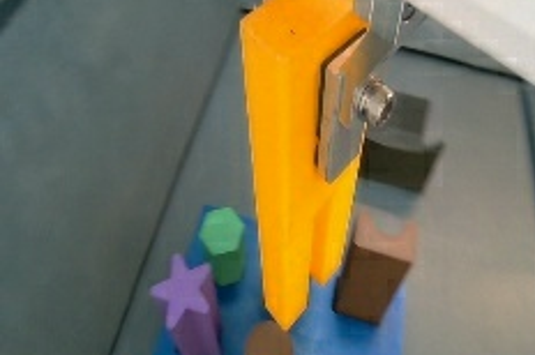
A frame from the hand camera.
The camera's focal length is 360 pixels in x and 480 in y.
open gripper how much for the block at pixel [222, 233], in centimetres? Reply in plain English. To fit around the block at pixel [222, 233], the fingers should spread 3.3 centimetres.
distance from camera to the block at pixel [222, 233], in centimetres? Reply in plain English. The depth of the block at pixel [222, 233] is 33.6 centimetres.
